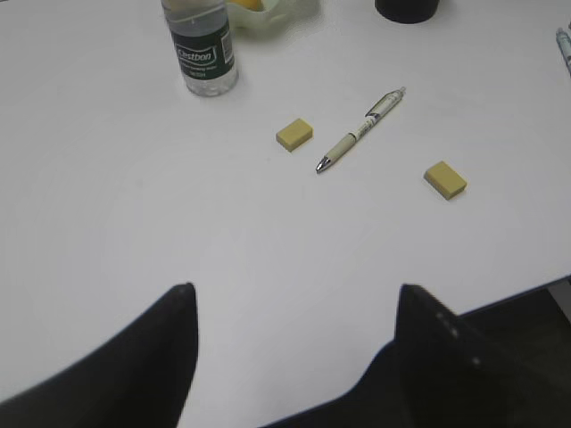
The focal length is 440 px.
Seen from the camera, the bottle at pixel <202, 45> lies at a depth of 0.424 m.
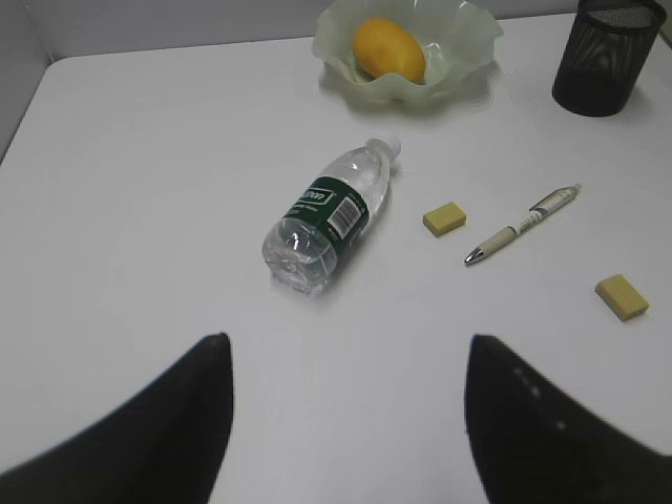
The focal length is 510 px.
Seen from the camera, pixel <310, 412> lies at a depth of 0.354 m.
